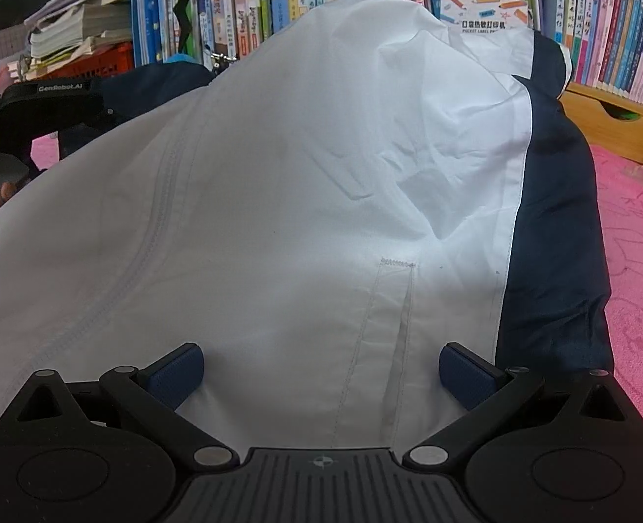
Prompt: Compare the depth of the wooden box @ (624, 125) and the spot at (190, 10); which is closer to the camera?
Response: the wooden box @ (624, 125)

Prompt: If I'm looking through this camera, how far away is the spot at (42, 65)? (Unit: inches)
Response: 16.5 in

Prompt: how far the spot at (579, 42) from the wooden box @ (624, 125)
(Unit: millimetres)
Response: 125 mm

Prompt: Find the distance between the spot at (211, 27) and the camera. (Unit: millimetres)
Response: 458 mm

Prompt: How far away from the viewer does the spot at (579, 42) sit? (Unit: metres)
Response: 0.329 m

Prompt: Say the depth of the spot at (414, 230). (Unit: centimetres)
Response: 16.2 cm

